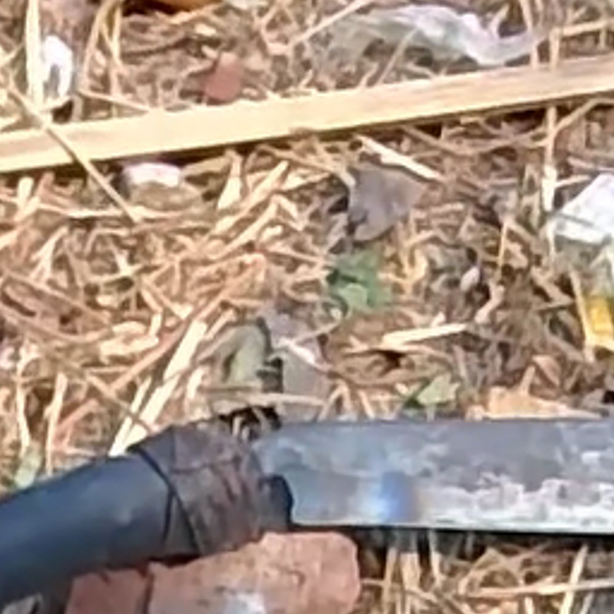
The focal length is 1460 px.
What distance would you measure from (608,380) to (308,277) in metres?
0.11

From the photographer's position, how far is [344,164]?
54.5 cm

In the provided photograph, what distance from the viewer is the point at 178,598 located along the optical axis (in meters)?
0.43

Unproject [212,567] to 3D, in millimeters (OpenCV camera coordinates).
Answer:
(-28, 77, 430)

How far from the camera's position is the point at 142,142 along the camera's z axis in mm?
553

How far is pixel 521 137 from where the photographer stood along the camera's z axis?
0.54 m

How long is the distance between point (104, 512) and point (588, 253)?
0.647 feet

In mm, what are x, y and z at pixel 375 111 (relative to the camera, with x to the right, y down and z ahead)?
(25, -71, 542)

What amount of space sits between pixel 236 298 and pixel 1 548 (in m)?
0.15

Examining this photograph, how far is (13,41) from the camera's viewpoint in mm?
596

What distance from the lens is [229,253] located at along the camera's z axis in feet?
1.75

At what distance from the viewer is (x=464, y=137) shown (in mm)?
543

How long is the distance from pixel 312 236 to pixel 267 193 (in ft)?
0.08

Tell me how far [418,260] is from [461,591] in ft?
0.42

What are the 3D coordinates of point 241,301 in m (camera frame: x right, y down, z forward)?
(-0.023, -0.002, 0.522)

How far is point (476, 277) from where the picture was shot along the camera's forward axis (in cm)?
51.5

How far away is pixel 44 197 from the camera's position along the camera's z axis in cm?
55.4
